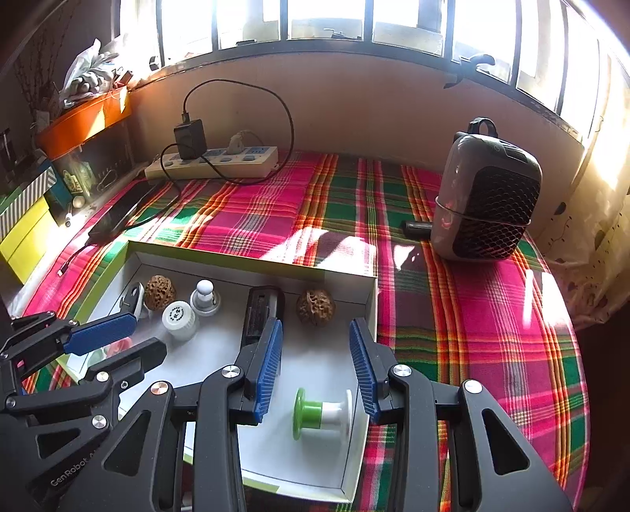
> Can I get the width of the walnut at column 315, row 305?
Approximately 27 mm.
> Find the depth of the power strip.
That's 329 mm.
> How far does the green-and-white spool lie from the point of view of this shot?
112 mm from the camera.
